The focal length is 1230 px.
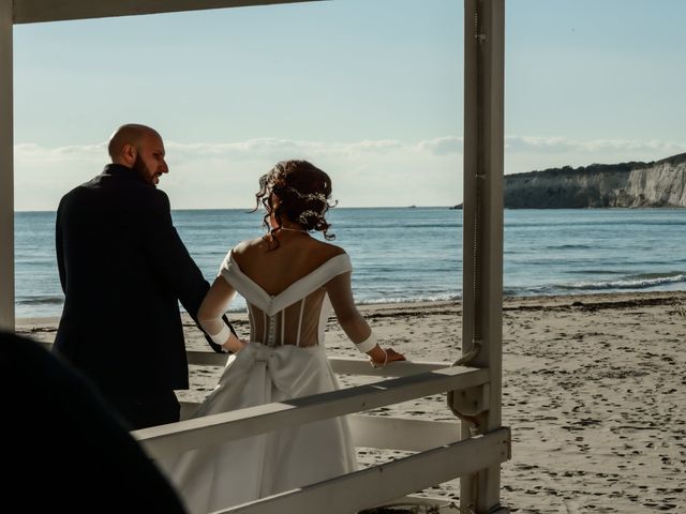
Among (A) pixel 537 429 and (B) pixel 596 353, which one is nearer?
(A) pixel 537 429

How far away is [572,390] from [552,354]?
3.05m

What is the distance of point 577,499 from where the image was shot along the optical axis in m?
6.55

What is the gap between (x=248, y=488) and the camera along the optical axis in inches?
150

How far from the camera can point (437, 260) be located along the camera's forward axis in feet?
136

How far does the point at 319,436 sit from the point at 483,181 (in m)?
0.96

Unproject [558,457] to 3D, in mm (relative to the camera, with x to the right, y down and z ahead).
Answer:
(1394, 1297, 7922)

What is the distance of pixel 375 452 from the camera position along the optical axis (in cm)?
812

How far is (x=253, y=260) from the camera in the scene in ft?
13.3

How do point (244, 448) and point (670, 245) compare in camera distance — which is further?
point (670, 245)

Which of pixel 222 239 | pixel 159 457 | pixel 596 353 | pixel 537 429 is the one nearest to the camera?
pixel 159 457

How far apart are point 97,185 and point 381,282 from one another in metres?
31.6

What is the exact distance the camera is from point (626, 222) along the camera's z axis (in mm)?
67625

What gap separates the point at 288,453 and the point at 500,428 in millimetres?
667

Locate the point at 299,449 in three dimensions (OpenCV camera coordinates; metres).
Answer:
(-0.14, 0.61, 3.87)

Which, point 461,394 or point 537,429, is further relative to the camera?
point 537,429

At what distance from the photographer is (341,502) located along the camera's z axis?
3.07m

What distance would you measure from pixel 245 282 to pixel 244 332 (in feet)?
47.4

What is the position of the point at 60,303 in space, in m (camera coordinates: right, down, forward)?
(-6.90, 1.14, 29.98)

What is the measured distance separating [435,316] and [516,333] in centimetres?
390

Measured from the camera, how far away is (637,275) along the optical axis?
122ft

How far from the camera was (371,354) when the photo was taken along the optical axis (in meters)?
3.94

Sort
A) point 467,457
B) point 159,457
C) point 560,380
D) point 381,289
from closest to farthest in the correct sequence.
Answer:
1. point 159,457
2. point 467,457
3. point 560,380
4. point 381,289
